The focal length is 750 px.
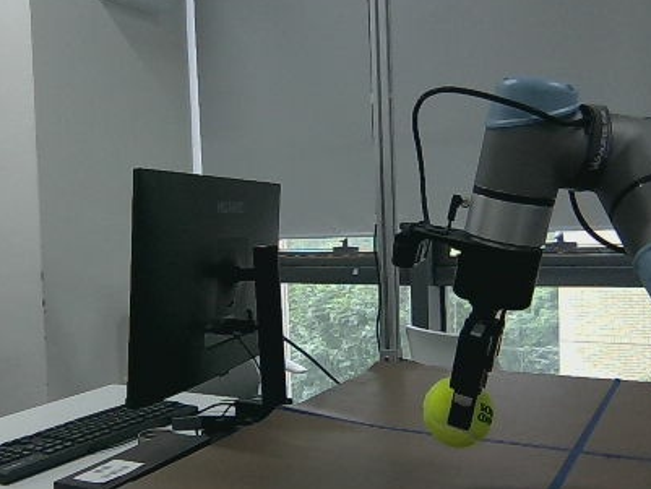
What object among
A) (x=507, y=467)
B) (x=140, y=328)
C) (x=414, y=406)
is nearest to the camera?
(x=507, y=467)

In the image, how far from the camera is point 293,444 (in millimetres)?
914

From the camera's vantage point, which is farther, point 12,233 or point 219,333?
point 12,233

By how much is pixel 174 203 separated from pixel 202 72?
2047 millimetres

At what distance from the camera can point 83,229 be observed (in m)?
2.370

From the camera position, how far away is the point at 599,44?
7.779 feet

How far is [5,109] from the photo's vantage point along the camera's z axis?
2234 millimetres

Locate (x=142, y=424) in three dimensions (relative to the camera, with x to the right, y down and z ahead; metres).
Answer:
(-0.326, 0.320, 1.318)

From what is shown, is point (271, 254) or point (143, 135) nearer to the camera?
point (271, 254)

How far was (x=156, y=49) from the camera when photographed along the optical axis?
2.731 metres

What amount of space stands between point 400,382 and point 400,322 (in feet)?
0.686

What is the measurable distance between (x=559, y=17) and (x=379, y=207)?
1.373 m

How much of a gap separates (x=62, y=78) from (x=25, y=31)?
6.94 inches

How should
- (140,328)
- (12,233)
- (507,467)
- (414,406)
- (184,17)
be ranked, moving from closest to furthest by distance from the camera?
1. (507,467)
2. (140,328)
3. (414,406)
4. (12,233)
5. (184,17)

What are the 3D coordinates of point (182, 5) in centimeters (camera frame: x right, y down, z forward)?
(-55.0, -91.9, 288.7)

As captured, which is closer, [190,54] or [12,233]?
[12,233]

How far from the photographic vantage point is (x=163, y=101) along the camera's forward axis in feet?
9.037

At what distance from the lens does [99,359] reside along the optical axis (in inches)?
95.46

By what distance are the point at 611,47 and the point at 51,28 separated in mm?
1710

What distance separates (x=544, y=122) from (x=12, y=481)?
0.895m

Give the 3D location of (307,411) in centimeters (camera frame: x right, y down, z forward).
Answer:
(-2.5, 23.5, 105.7)

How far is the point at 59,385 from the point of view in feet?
7.442

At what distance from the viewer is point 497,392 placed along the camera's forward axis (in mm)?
1158
